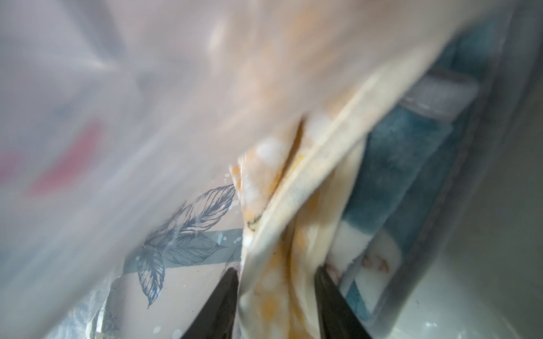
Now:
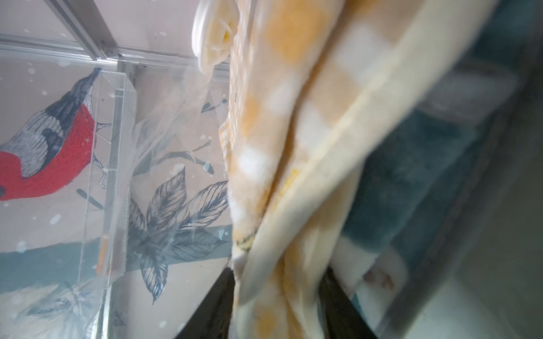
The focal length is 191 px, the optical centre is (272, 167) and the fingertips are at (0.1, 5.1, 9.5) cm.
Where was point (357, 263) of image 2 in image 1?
[353, 244]
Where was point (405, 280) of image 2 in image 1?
[399, 263]
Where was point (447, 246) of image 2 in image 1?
[434, 230]
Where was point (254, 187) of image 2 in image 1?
[268, 170]
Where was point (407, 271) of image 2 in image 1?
[401, 254]
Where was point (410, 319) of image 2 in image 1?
[403, 299]
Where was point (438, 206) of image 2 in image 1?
[427, 194]
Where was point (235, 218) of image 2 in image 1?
[248, 198]
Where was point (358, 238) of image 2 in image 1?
[355, 220]
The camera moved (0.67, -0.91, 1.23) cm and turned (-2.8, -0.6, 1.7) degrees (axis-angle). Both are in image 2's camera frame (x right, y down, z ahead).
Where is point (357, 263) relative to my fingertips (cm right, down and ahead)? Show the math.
In image 1: (353, 244)
Lens distortion: small
Without the rotation = (353, 244) rotated by (2.8, 0.6, -1.7) degrees = (356, 231)
Disparity in y = 231 − 263 = -32 px
Pixels from centre = 231 − 167 = 64 px
Depth = (focal length × move down − pixels from centre × move ahead) / disparity = (191 × (-0.91) − 64 × 1.23) / (-32) = (-173.81 − 78.72) / (-32) = -252.53 / (-32) = 7.9 cm
Right of the camera ≈ 3.5 cm
Down from the camera ≈ 3.7 cm
Offset = (right, down, depth) − fingertips = (3.5, 3.7, 7.9) − (0.1, 5.1, 9.5) = (3.4, -1.4, -1.6) cm
If I closed now, would that point be between the fingertips? no
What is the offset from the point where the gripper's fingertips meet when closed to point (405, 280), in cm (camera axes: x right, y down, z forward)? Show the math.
In image 1: (399, 263)
Lens distortion: small
Without the rotation = (399, 263) rotated by (2.8, 0.6, -1.7) degrees = (402, 248)
Disparity in y = 248 − 280 = -32 px
Pixels from centre = 248 − 167 = 81 px
Depth = (focal length × move down − pixels from centre × move ahead) / disparity = (191 × (-0.91) − 81 × 1.23) / (-32) = (-173.81 − 99.63) / (-32) = -273.44 / (-32) = 8.5 cm
Right of the camera ≈ 6.0 cm
Down from the camera ≈ 4.8 cm
Offset = (right, down, depth) − fingertips = (6.0, 4.8, 8.5) − (0.1, 5.1, 9.5) = (5.9, -0.3, -1.0) cm
If I closed now, would that point be between the fingertips? no
